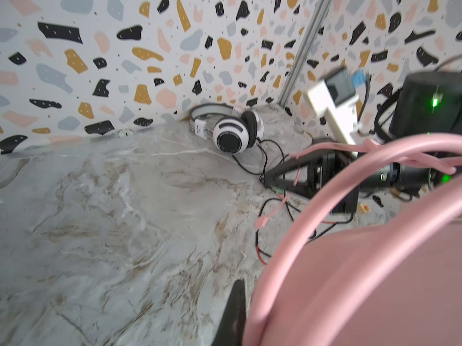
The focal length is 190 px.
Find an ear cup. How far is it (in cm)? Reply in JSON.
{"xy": [248, 116], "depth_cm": 54.9}
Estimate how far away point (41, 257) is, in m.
0.313
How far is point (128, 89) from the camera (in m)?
0.462
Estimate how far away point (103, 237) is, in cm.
35.5
